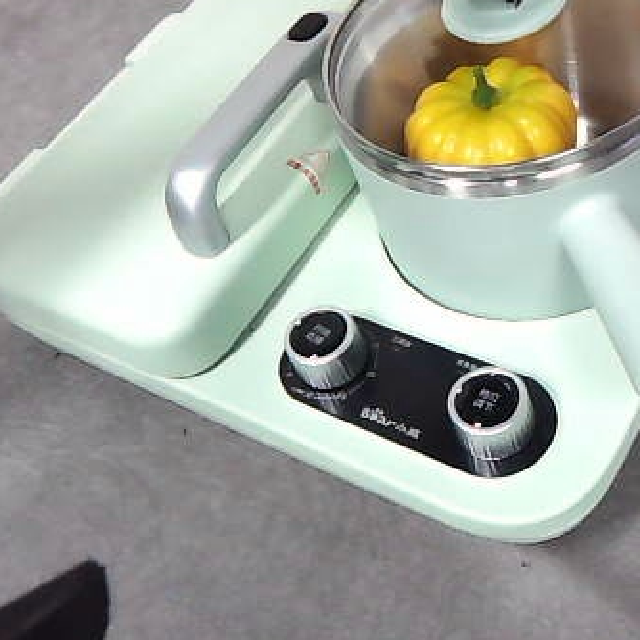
Slicing the image top to bottom at a point between the yellow pumpkin and the lid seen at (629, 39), would the yellow pumpkin be in the right or left half?
=> left
Horizontally speaking, is the yellow pumpkin between the lid and the left edge of the image?
=> yes
